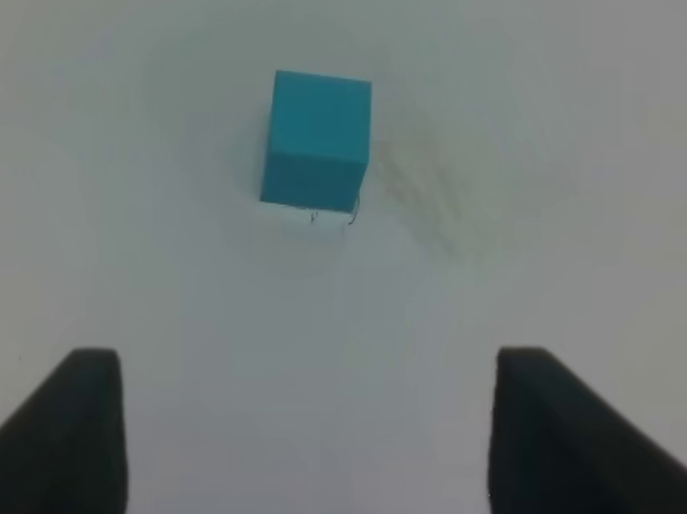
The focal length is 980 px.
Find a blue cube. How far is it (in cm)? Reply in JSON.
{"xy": [316, 140], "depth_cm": 36.4}
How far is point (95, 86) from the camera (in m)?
0.43
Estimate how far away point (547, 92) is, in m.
0.45
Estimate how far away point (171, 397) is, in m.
0.34
